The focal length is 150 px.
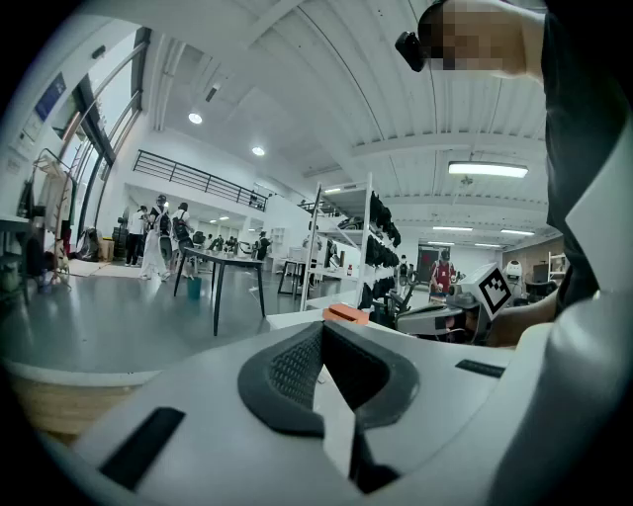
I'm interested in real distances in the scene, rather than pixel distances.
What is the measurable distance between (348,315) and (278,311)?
1.49 m

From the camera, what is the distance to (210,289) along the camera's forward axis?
231.8cm

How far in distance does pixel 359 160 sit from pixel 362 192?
3.812ft

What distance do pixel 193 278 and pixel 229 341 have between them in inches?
52.99

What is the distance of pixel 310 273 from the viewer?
155.9 cm

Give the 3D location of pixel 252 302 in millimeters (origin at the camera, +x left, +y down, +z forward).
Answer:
(1055, 858, 2193)

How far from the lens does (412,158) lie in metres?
1.98

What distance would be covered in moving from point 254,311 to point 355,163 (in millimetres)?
2716

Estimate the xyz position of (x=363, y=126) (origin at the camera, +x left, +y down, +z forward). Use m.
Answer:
(-0.590, -1.639, 1.603)

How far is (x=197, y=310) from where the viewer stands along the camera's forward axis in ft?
4.84

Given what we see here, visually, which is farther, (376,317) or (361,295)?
(376,317)

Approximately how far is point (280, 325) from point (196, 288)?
6.143 ft

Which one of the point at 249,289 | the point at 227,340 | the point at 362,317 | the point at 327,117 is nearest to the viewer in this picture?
the point at 362,317

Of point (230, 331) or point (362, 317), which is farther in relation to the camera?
point (230, 331)

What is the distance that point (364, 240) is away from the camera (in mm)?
1248

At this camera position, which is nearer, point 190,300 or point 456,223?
point 190,300

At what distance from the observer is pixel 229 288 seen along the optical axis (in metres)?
2.64

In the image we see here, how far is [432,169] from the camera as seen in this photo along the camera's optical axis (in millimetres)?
2081

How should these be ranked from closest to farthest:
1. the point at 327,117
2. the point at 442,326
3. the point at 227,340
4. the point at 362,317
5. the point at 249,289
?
the point at 442,326
the point at 362,317
the point at 227,340
the point at 327,117
the point at 249,289

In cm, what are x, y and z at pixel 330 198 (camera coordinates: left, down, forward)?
(-13.9, -59.8, 168.3)

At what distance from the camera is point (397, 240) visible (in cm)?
253.8

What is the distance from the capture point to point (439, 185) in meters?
2.48

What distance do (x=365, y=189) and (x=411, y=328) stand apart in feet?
4.48
